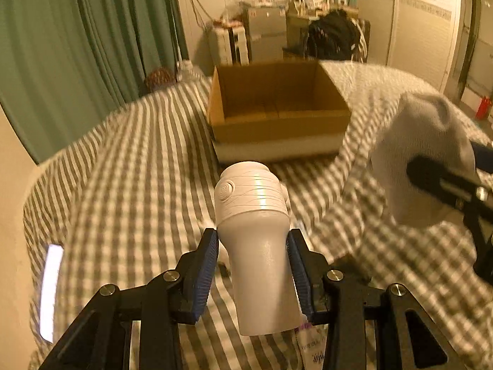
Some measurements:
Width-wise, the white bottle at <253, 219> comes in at 0.028 meters.
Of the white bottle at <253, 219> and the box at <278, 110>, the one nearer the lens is the white bottle.
